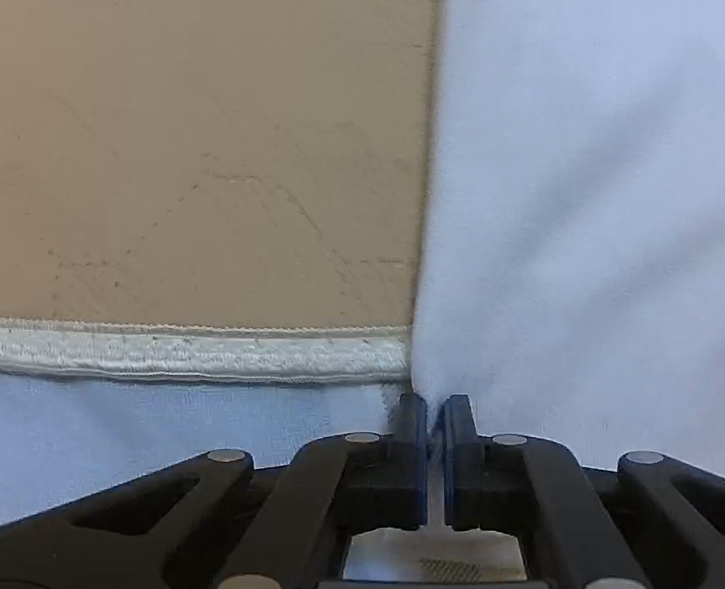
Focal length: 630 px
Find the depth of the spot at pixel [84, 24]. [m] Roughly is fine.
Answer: The spot at pixel [84, 24] sits about 0.24 meters away.
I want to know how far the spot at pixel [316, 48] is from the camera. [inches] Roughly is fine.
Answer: Its depth is about 9 inches.
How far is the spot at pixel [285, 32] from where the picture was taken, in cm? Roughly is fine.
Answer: It's about 24 centimeters away.
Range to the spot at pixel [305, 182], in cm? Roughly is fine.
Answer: Approximately 22 centimeters.
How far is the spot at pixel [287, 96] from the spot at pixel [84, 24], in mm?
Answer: Around 102 millimeters.
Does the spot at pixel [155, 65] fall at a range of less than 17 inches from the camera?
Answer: yes
